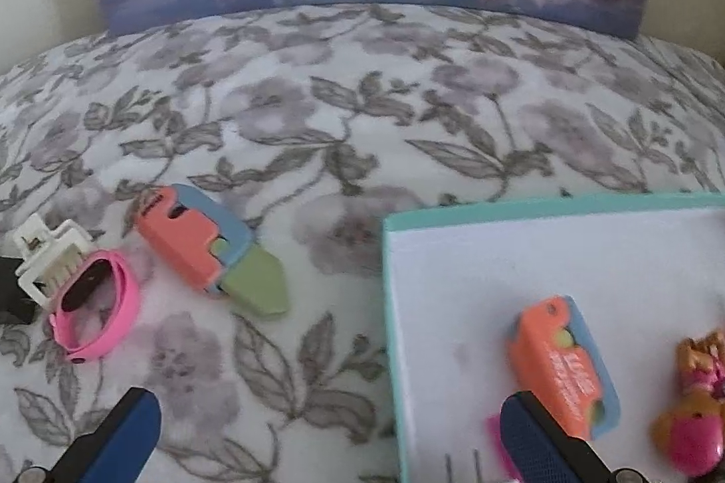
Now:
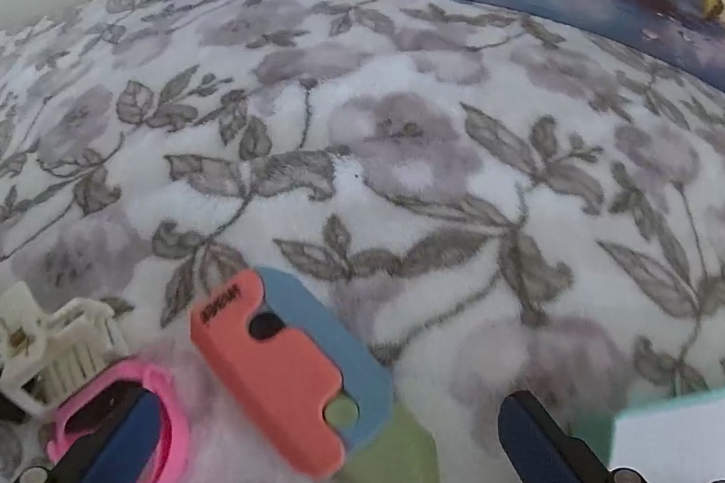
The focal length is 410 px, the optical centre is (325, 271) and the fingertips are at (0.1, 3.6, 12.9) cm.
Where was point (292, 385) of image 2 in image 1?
[191, 236]
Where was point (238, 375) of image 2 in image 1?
[161, 237]
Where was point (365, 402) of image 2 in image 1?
[232, 238]
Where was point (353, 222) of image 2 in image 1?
[234, 158]
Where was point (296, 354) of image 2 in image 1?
[193, 221]
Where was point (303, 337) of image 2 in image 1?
[197, 212]
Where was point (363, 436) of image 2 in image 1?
[232, 256]
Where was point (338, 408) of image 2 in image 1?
[217, 245]
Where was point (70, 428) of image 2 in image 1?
[65, 308]
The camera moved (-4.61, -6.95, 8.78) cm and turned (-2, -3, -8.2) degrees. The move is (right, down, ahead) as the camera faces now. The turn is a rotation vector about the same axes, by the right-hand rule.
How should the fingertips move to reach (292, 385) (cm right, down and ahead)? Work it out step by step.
Same point in image 1: (191, 236)
Lens distortion: small
Corrected for the turn = (191, 236) rotated by (2, 3, 8.2) degrees = (221, 205)
Shift in y = 205 − 385 = -180 px
Pixels from centre = 205 − 271 = -66 px
Depth = (focal length × move down − pixels from centre × move ahead) ÷ shift = (410 × (-6.95) − (-66) × 8.78) ÷ (-180) = (-2849.5 − (-579.48)) ÷ (-180) = -2270.02 ÷ (-180) = 12.6 cm
Right of the camera = (x − centre x) × depth ÷ focal length = (292 − 325) × 12.6 ÷ 410 = -1.0 cm
Down from the camera = (y − centre y) × depth ÷ focal length = (385 − 271) × 12.6 ÷ 410 = 3.5 cm
From the fingertips = (right, down, depth) − fingertips = (-1.0, 3.5, 12.6) − (0.1, 3.6, 12.9) = (-1.1, -0.1, -0.3) cm
Between the fingers? yes
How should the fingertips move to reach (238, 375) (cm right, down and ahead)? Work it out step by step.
Same point in image 1: (161, 237)
Lens distortion: small
Corrected for the turn = (161, 237) rotated by (2, 3, 8.2) degrees = (192, 202)
Shift in y = 202 − 375 = -173 px
Pixels from centre = 202 − 271 = -69 px
Depth = (focal length × move down − pixels from centre × move ahead) ÷ shift = (410 × (-6.95) − (-69) × 8.78) ÷ (-173) = (-2849.5 − (-605.82)) ÷ (-173) = -2243.68 ÷ (-173) = 13.0 cm
Right of the camera = (x − centre x) × depth ÷ focal length = (238 − 325) × 13.0 ÷ 410 = -2.8 cm
Down from the camera = (y − centre y) × depth ÷ focal length = (375 − 271) × 13.0 ÷ 410 = 3.3 cm
From the fingertips = (right, down, depth) − fingertips = (-2.8, 3.3, 13.0) − (0.1, 3.6, 12.9) = (-2.9, -0.3, 0.1) cm
Between the fingers? maybe
